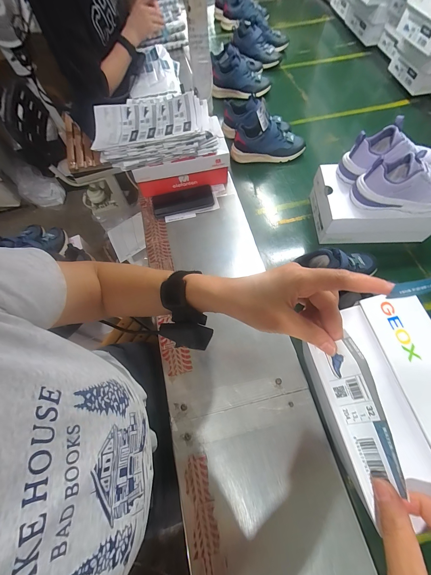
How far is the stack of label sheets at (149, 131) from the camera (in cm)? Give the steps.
Edges: (93, 150), (220, 126)
Physical size ≈ 31.9 cm
Size in pixels = sqrt((220 - 93)^2 + (150 - 126)^2) = 129 px
Focal length ≈ 240 px
Depth = focal length * physical size / size in pixels = 240 * 31.9 / 129 = 59.3 cm
